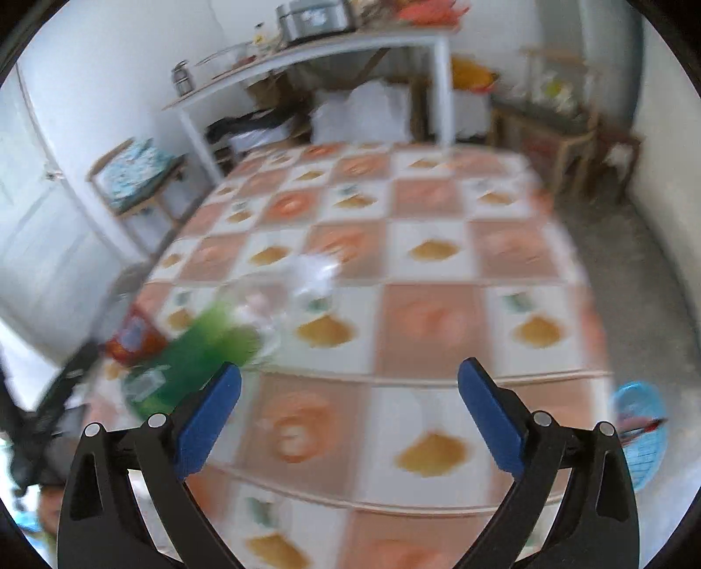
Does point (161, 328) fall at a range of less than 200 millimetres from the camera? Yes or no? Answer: No
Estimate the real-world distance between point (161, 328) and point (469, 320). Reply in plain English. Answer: 362 millimetres or so.
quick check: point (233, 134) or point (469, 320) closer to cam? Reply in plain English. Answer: Going with point (469, 320).
